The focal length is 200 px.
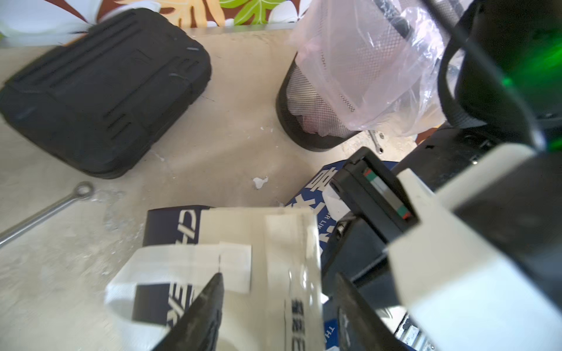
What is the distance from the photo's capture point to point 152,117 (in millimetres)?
269

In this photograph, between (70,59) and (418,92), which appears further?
(70,59)

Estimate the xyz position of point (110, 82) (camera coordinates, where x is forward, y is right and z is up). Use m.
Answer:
(0.256, -0.220, 0.111)

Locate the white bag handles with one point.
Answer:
[170,261]

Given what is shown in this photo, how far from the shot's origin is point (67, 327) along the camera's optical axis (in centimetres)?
22.4

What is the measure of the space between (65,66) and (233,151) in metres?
0.234

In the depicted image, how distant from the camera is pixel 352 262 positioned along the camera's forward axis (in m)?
0.108

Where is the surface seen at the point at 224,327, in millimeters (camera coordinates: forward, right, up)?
(112, -32, -82)

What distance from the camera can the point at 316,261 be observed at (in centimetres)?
10.5

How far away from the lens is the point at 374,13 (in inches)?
7.76

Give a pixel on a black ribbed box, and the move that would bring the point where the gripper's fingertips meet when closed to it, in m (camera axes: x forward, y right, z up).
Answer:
(103,91), offset (0.155, -0.224, 0.149)

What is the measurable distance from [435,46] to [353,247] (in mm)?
211

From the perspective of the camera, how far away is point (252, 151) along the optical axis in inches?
15.23

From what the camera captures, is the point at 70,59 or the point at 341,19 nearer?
the point at 341,19

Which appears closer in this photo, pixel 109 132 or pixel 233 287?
pixel 233 287

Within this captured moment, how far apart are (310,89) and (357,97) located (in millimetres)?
105

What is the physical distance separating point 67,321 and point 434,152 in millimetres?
395

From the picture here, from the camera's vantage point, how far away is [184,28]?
429mm

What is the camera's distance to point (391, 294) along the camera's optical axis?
3.90 inches
